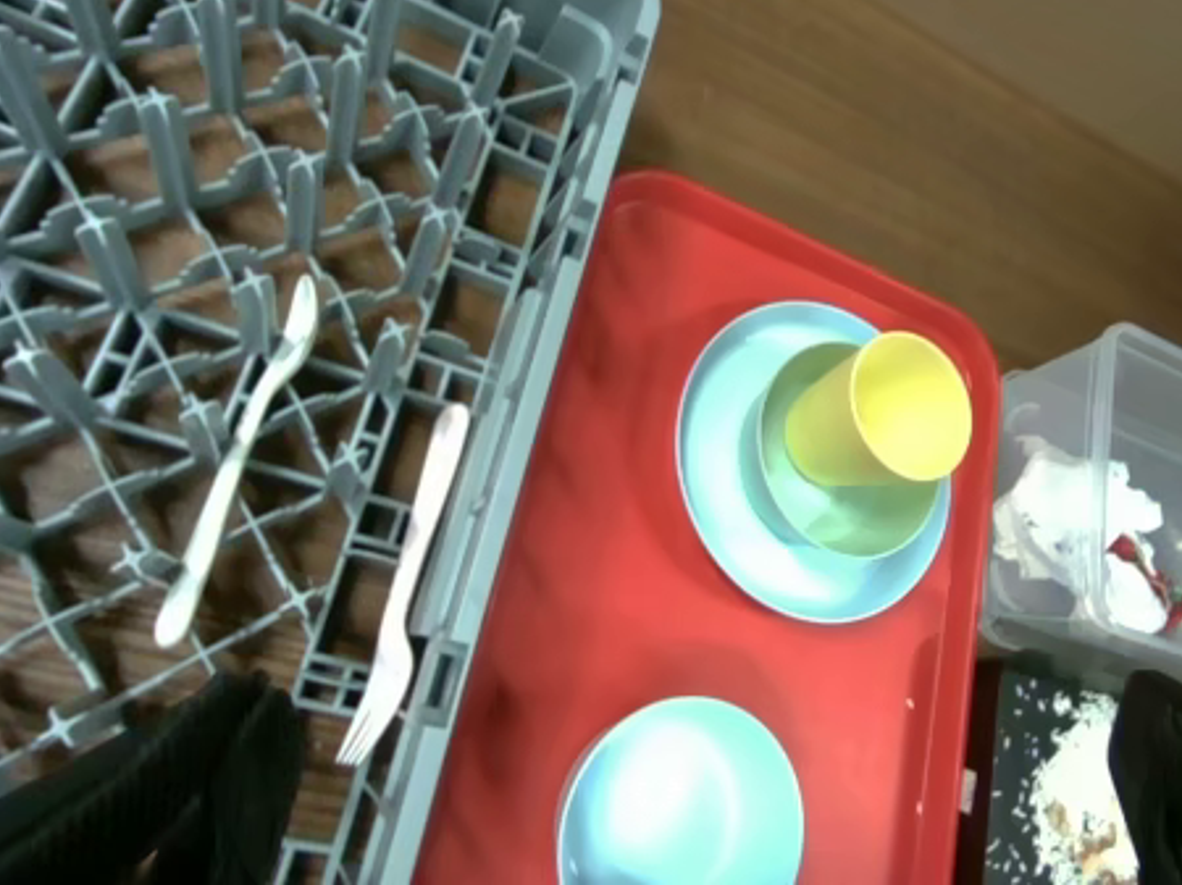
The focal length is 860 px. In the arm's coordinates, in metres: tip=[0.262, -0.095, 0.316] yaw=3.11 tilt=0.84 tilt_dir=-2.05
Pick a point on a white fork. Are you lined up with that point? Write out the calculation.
White fork: at (411, 584)
Where the gripper would land if lowered straight down: (389, 666)
Error right in the image ≈ 0.006 m
Error up in the image ≈ 0.034 m
Image right, in the arm's axes = (cos(yaw), sin(yaw)) = (cos(3.11), sin(3.11)) = (-1.000, 0.032)
Image up, in the arm's axes = (-sin(yaw), cos(yaw)) = (-0.032, -1.000)
Move = error right × image right + error up × image up = 0.006 × (-1.000, 0.032) + 0.034 × (-0.032, -1.000) = (-0.007, -0.034) m
New position = tip + move = (0.262, -0.095) + (-0.007, -0.034) = (0.255, -0.129) m
Distance to move = √((-0.007)² + (-0.034)²) = 0.035 m
Lined up (within 0.02 m)? 0.035 ≥ 0.02, so no
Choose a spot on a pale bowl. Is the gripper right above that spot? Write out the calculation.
Pale bowl: at (823, 508)
Where the gripper would land if lowered straight down: (389, 666)
Error right in the image ≈ 0.228 m
Error up in the image ≈ 0.088 m
Image right, in the arm's axes = (cos(yaw), sin(yaw)) = (cos(3.11), sin(3.11)) = (-1.000, 0.032)
Image up, in the arm's axes = (-sin(yaw), cos(yaw)) = (-0.032, -1.000)
Move = error right × image right + error up × image up = 0.228 × (-1.000, 0.032) + 0.088 × (-0.032, -1.000) = (-0.231, -0.081) m
New position = tip + move = (0.262, -0.095) + (-0.231, -0.081) = (0.031, -0.176) m
Distance to move = √((-0.231)² + (-0.081)²) = 0.245 m
Lined up (within 0.02 m)? 0.245 ≥ 0.02, so no
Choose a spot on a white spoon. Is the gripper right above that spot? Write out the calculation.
White spoon: at (232, 466)
Where the gripper would land if lowered straight down: (389, 666)
Error right in the image ≈ -0.069 m
Error up in the image ≈ 0.079 m
Image right, in the arm's axes = (cos(yaw), sin(yaw)) = (cos(3.11), sin(3.11)) = (-1.000, 0.032)
Image up, in the arm's axes = (-sin(yaw), cos(yaw)) = (-0.032, -1.000)
Move = error right × image right + error up × image up = -0.069 × (-1.000, 0.032) + 0.079 × (-0.032, -1.000) = (0.066, -0.081) m
New position = tip + move = (0.262, -0.095) + (0.066, -0.081) = (0.328, -0.176) m
Distance to move = √(0.066² + (-0.081)²) = 0.104 m
Lined up (within 0.02 m)? 0.104 ≥ 0.02, so no
